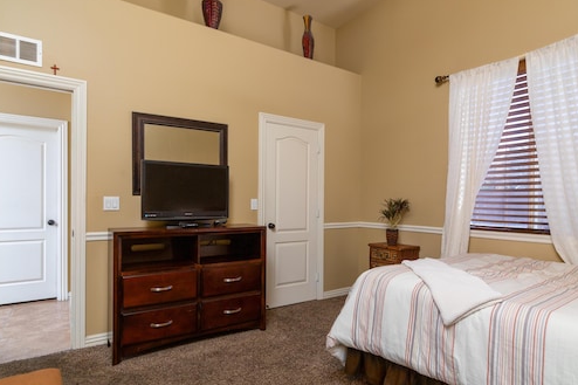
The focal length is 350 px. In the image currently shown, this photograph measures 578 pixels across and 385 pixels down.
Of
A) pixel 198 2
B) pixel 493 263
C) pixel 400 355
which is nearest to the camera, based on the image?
pixel 400 355

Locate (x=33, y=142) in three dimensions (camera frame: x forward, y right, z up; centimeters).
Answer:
(441, -313, 61)

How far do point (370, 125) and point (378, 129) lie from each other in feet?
0.55

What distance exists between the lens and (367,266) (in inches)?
179

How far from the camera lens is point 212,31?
366 cm

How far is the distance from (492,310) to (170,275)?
2.29 meters

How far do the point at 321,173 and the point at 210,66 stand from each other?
1794mm

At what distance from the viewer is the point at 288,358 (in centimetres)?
264

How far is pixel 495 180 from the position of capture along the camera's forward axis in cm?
318

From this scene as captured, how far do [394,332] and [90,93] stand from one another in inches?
119

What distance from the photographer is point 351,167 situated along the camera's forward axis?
4.69 meters

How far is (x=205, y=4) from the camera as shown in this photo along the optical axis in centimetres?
373

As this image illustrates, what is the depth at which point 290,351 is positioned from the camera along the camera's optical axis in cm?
277

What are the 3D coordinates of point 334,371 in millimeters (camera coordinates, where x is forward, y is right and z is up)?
(2403, 322, -1268)

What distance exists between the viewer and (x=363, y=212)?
4661 mm

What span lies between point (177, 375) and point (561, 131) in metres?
3.42

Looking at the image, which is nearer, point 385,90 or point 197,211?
point 197,211

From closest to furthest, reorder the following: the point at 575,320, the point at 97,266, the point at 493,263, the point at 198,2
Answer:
the point at 575,320 < the point at 493,263 < the point at 97,266 < the point at 198,2

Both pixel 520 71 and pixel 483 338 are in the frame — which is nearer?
pixel 483 338

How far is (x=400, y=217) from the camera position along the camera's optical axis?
4.07m

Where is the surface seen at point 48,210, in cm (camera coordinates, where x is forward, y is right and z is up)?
(449, -302, -23)

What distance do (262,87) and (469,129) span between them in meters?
2.23

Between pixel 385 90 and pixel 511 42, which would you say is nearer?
pixel 511 42
